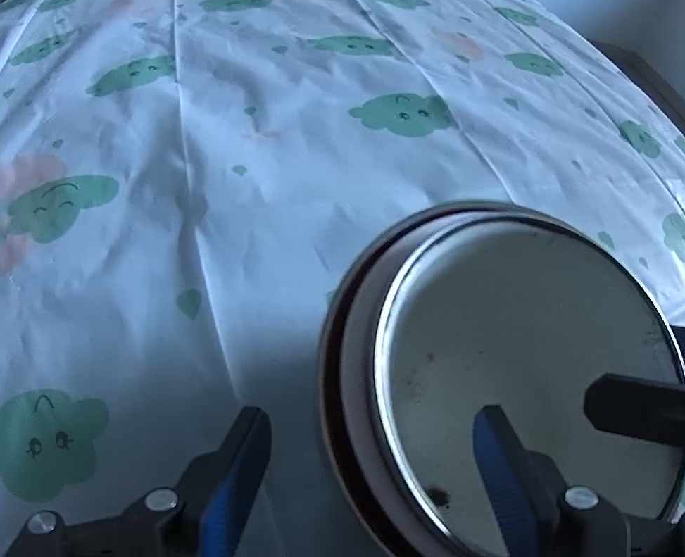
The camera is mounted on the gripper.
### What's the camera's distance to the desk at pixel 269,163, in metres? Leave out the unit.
0.22

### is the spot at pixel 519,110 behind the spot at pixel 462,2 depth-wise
no

